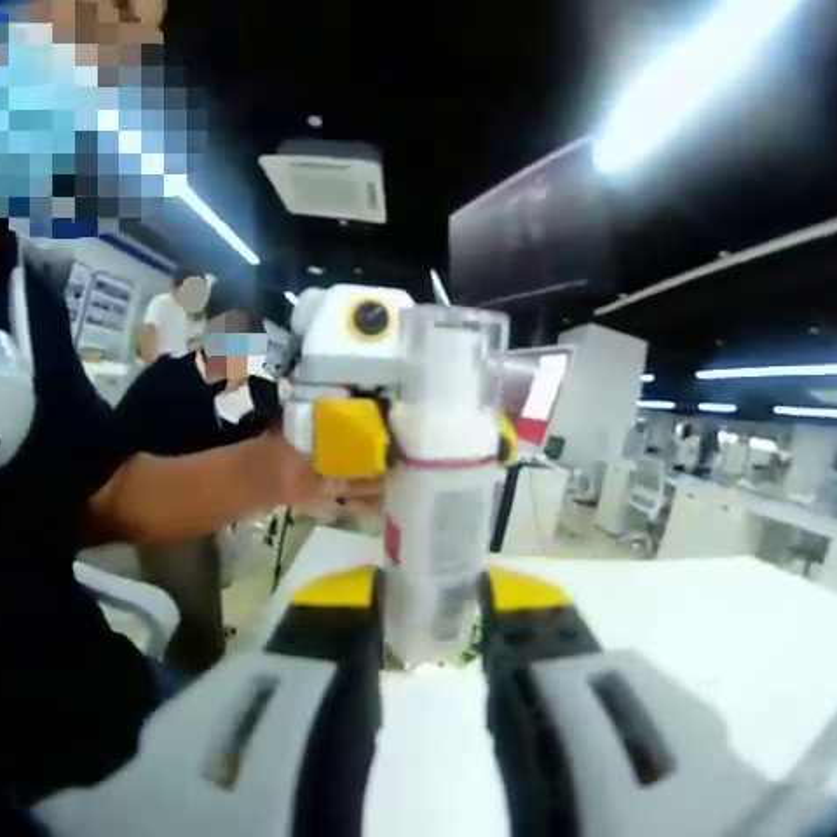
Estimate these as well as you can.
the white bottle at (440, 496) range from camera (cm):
10.2
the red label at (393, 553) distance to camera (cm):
11.1
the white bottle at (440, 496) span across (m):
0.032
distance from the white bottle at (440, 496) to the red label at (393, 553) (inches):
1.1
